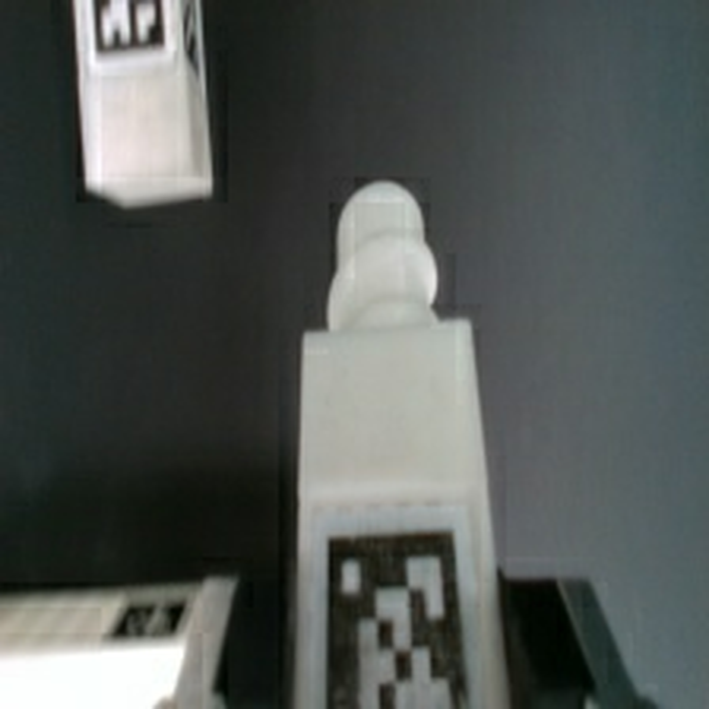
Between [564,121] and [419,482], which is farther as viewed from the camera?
[564,121]

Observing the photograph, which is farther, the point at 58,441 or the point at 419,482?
the point at 58,441

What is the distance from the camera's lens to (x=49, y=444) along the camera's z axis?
0.575 ft

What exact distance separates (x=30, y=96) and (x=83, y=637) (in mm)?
104

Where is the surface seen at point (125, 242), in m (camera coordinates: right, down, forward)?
(-0.082, -0.021, 0.176)

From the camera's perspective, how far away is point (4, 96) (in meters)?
0.171

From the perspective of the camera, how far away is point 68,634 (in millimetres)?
158

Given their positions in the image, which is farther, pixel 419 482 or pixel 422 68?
pixel 422 68

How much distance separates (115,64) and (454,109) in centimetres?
11.3

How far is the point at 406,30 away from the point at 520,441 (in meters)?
0.096

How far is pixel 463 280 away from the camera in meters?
0.187

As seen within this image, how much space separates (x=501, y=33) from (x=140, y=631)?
0.560ft

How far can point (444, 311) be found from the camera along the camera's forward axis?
0.187 metres

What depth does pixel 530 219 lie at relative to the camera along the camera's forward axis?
0.619 feet

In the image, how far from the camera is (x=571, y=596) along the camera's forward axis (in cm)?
8.1

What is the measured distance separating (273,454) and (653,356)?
147 mm

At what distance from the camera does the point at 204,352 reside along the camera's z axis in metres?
0.179

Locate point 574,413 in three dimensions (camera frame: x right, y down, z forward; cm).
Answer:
(8.2, 1.4, 19.2)

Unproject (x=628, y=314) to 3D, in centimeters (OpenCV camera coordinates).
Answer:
(10.3, -0.7, 19.3)

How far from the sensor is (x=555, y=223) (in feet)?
0.622

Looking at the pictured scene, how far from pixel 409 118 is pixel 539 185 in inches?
2.02
